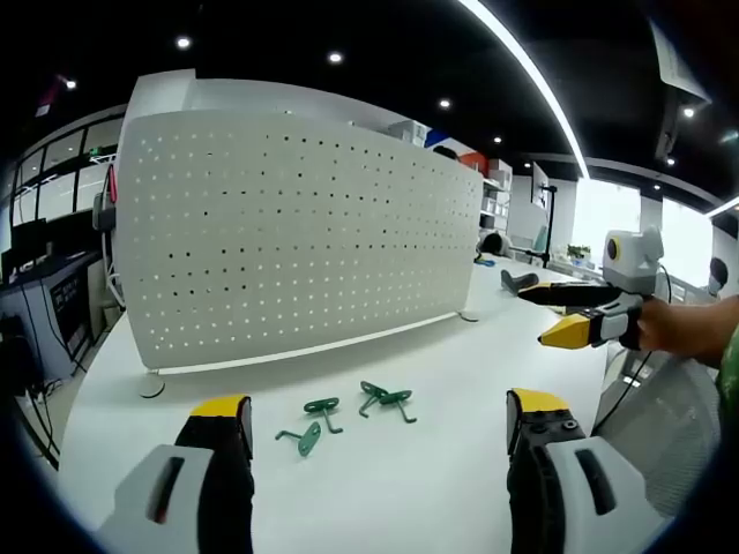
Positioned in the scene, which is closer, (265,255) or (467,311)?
(265,255)

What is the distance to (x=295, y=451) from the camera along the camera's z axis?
202mm

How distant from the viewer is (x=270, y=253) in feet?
1.034

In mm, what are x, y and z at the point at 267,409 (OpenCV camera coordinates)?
(-135, 158, 255)

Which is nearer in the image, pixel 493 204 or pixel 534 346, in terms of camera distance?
pixel 534 346

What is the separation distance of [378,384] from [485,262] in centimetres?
130.1

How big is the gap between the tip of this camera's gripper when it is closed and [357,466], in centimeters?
15.4

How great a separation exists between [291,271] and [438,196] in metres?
0.319

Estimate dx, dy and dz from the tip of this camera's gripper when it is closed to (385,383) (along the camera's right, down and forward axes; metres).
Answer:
(0.017, 0.097, 0.212)

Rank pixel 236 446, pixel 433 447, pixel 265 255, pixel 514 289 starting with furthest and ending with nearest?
pixel 514 289
pixel 265 255
pixel 433 447
pixel 236 446

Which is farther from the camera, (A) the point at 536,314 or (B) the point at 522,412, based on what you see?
(A) the point at 536,314

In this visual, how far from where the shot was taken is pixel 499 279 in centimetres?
107.9

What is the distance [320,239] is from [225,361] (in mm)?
241

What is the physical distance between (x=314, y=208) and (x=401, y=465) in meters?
0.343

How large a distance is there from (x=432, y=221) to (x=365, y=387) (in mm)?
337

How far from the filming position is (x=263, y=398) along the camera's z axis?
0.272 metres

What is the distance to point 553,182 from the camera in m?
4.197

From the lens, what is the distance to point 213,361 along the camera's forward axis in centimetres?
29.9

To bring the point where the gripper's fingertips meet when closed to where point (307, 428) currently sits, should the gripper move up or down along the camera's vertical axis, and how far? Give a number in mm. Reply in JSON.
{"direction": "down", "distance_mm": 102}

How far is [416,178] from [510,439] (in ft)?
1.409

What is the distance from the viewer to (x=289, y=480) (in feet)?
0.542

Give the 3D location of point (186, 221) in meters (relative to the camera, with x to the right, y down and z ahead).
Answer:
(-0.239, -0.078, 0.234)

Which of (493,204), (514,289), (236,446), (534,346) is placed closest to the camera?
(236,446)

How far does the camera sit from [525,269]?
146.4 cm

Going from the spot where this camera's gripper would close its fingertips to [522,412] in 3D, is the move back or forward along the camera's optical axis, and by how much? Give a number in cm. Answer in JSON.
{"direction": "back", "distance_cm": 4.8}

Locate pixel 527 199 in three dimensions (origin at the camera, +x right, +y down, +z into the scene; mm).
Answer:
(3472, -1913, 4574)

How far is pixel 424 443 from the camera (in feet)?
0.754
